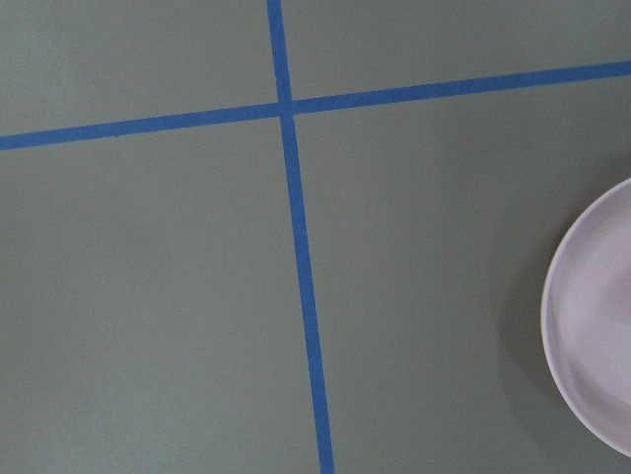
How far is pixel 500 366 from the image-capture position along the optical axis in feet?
1.06

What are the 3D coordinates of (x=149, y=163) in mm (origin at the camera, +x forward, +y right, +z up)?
(328, -119, 54)

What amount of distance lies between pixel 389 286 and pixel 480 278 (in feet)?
0.21

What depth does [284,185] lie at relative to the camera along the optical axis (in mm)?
326

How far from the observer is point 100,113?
1.076 ft

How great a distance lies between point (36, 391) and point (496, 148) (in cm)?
37.6

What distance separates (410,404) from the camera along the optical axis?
327 millimetres

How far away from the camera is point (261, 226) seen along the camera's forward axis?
12.87 inches

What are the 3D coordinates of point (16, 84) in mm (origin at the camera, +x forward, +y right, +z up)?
(329, -216, 111)

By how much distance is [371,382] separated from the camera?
0.33 metres

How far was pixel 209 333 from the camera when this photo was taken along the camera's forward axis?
0.33 metres

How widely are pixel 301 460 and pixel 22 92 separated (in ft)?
1.09

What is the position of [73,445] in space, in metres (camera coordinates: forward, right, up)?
(0.336, -0.179, -0.153)

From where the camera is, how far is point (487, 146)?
0.32 meters

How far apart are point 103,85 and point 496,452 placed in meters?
0.39

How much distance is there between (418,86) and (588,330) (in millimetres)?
206

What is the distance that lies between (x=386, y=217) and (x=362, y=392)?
12.6cm

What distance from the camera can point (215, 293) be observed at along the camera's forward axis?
0.33 metres
